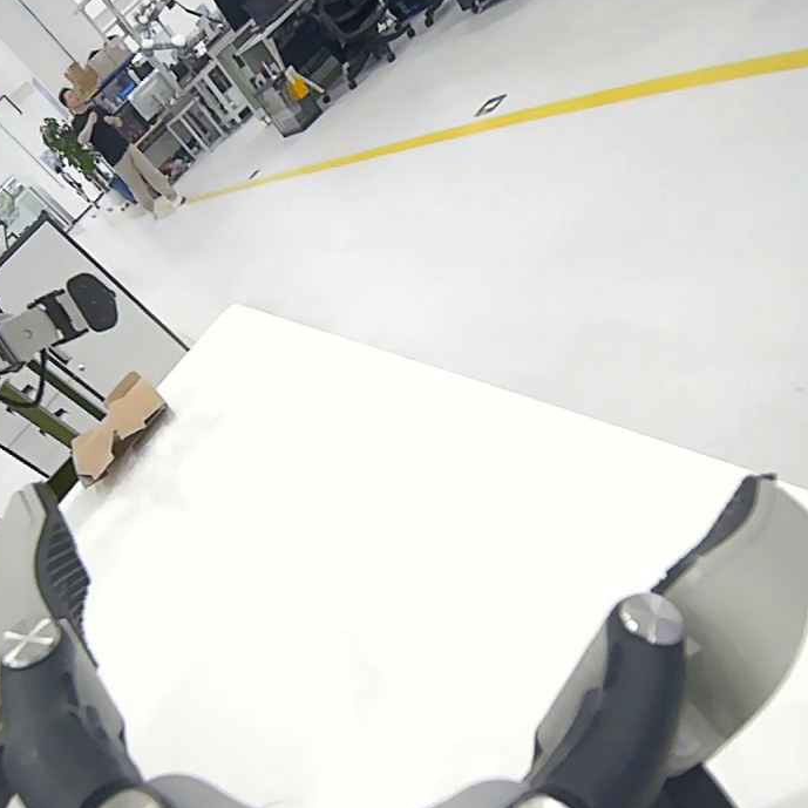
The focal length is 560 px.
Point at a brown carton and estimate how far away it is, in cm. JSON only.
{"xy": [135, 407], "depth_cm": 72.7}
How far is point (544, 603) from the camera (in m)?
0.286
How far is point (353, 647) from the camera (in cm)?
34.4
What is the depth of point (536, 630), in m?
0.279
